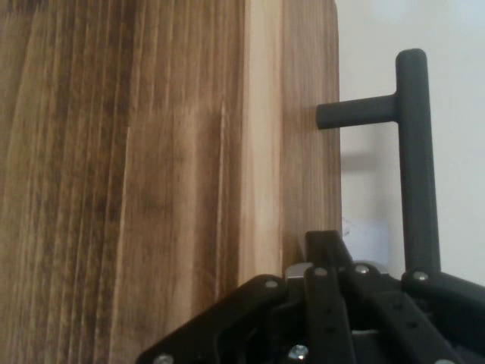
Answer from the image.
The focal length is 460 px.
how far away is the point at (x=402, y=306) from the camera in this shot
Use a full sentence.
The range from the camera to the point at (x=402, y=306) is 11.1 centimetres.
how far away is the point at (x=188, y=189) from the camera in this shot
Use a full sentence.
The range from the camera to the point at (x=188, y=189) is 18.9 centimetres.
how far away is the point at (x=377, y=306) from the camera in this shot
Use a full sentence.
The range from the camera to the point at (x=377, y=306) is 11.4 centimetres.
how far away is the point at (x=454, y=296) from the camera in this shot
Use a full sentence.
The range from the camera to the point at (x=454, y=296) is 12.6 centimetres.
